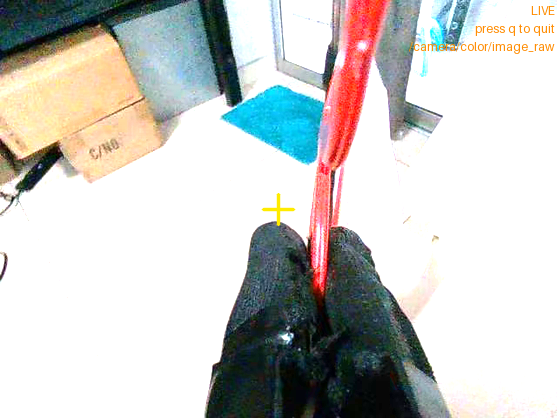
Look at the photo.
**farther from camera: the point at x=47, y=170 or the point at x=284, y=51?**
The point at x=284, y=51

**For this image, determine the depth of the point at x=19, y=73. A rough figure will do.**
1007 mm

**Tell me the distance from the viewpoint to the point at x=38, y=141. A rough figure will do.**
1091 mm

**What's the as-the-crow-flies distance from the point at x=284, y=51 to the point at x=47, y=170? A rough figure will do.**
1099 mm

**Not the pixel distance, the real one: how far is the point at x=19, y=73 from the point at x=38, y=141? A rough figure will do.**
200 mm

